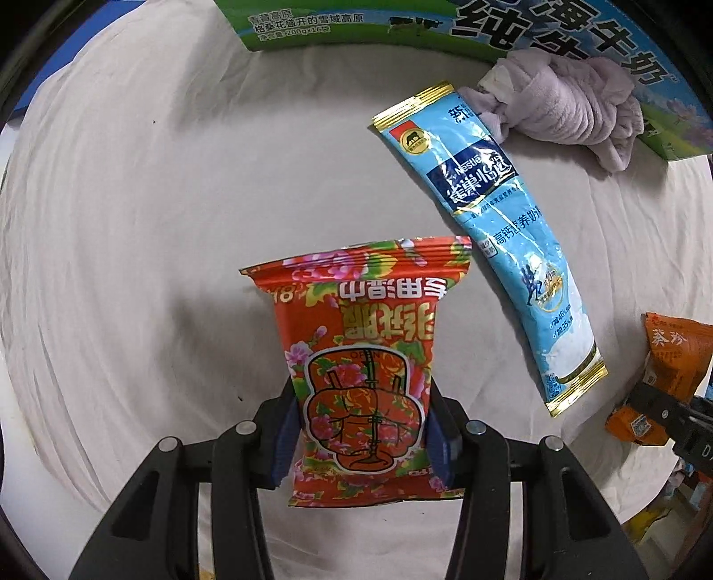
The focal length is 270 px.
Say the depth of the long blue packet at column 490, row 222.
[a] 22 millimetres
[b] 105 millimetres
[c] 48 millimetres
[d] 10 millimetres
b
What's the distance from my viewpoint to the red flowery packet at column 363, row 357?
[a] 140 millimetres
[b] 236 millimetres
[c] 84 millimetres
c
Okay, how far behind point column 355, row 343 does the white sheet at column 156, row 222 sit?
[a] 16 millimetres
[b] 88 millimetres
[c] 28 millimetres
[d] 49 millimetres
c
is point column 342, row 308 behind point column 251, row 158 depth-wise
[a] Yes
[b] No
b
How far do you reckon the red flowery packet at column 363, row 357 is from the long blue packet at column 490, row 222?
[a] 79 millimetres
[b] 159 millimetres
a
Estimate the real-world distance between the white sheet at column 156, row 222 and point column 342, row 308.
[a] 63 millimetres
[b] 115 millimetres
b
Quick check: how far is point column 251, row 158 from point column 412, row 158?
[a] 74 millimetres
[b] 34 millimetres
a
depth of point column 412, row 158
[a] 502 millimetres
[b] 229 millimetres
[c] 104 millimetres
c
